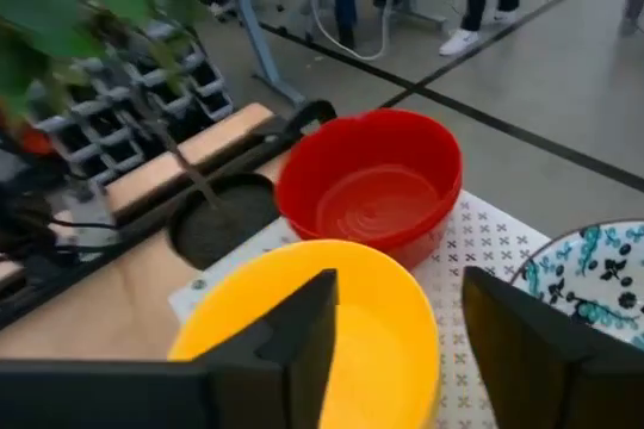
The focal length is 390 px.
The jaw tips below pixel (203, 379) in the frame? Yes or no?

no

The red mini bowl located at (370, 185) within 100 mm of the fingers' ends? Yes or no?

no

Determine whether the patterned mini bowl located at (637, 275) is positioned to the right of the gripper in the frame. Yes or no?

yes

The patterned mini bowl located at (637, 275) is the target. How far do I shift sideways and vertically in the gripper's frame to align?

10.2 cm to the right, then 2.2 cm down

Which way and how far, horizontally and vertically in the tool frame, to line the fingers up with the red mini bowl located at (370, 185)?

0.3 cm to the left, then 2.4 cm down

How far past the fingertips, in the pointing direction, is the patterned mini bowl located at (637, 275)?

4.3 cm

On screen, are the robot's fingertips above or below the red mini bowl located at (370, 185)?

below

